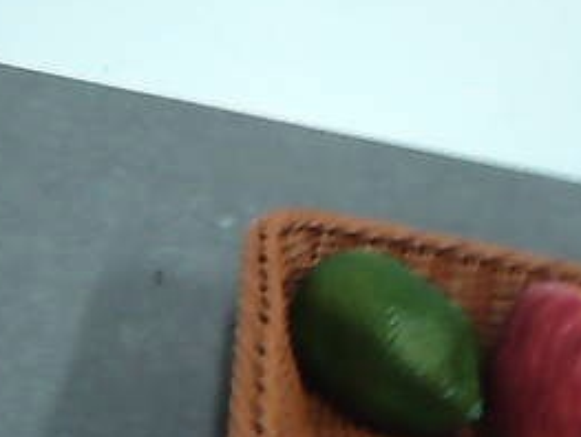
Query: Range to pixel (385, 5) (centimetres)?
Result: 71.1 cm
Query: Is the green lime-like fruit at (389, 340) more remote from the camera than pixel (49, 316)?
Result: no
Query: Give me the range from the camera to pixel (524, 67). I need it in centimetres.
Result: 73.1 cm
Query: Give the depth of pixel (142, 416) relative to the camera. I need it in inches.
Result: 14.9 in
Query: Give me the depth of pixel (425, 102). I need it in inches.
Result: 29.2 in
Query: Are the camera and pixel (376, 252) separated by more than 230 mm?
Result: yes
